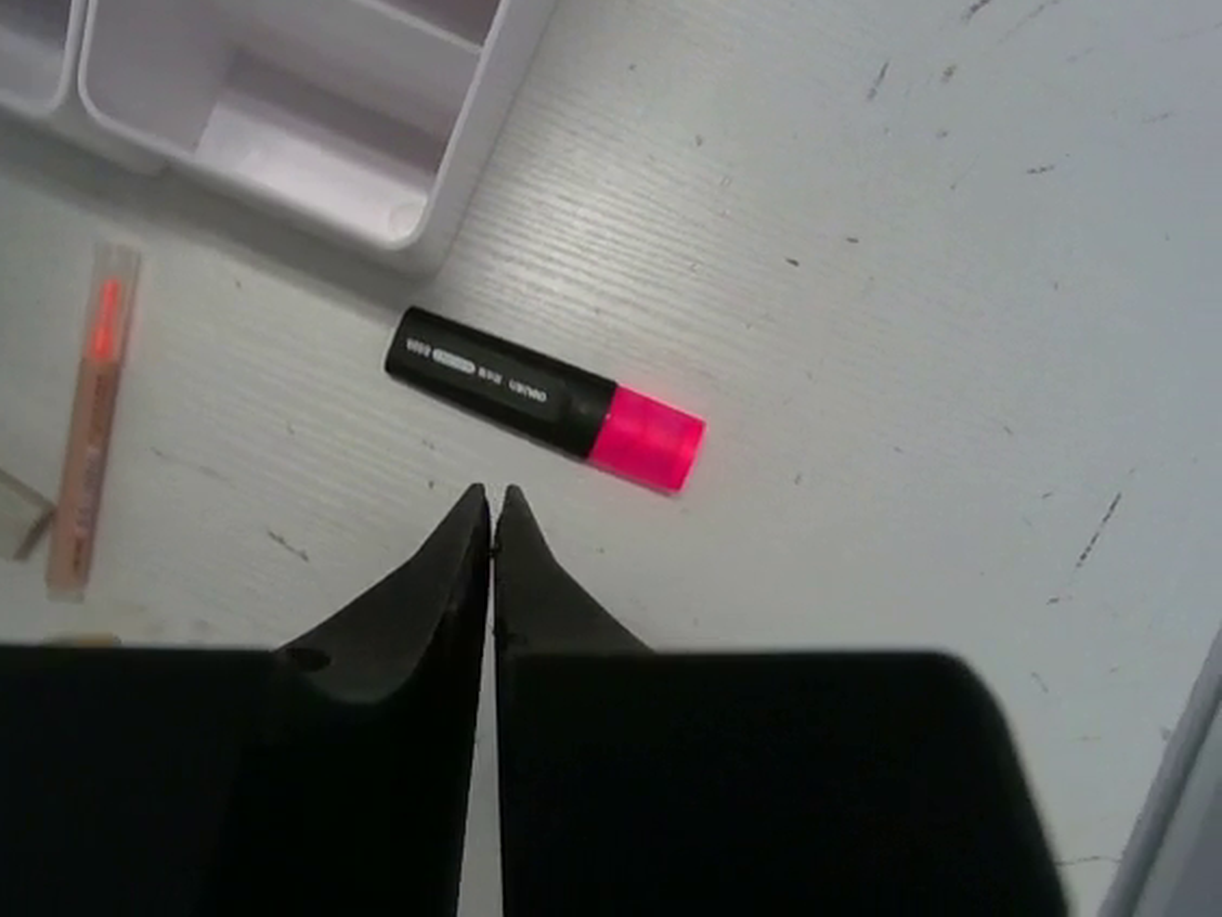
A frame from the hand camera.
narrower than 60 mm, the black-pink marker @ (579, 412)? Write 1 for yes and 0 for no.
1

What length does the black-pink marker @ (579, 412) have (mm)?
105

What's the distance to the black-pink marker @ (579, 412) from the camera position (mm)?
273

